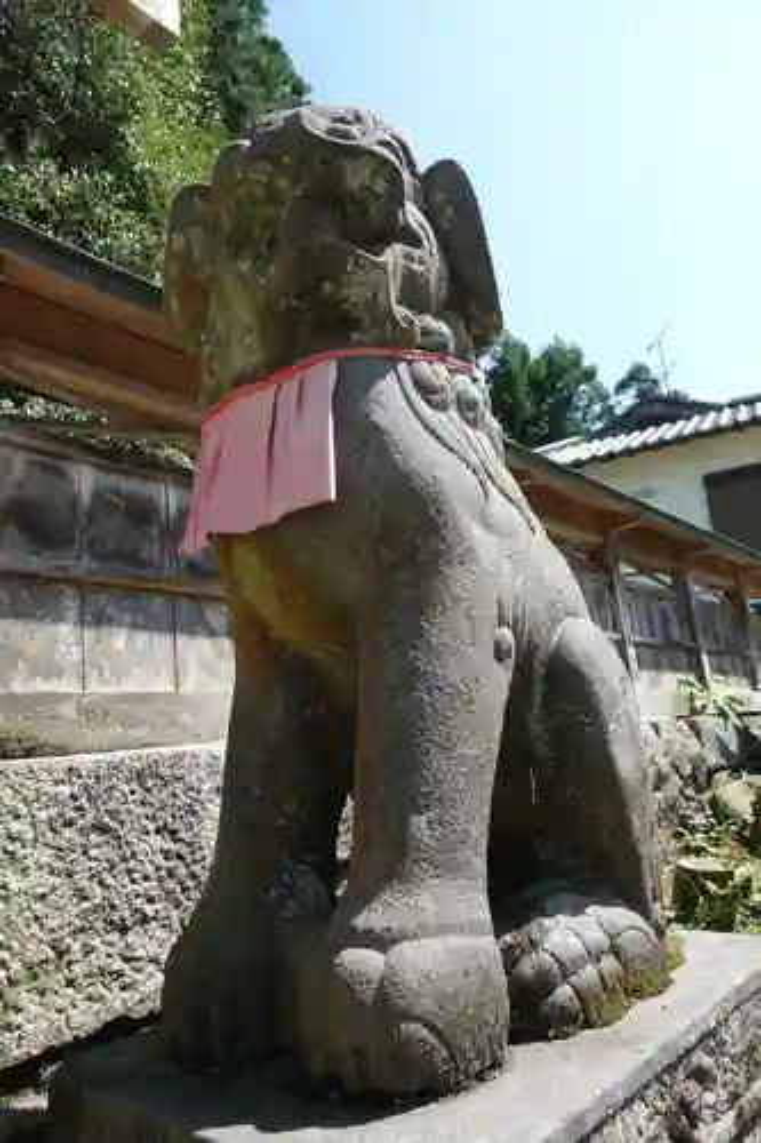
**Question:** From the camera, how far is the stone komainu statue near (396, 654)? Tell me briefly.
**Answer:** Close to 1.5 m.

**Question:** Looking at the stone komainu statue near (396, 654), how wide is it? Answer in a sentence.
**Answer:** That'd be about 0.4 m.

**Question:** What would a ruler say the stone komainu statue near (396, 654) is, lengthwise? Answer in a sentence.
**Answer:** I'd guess 1.0 m.

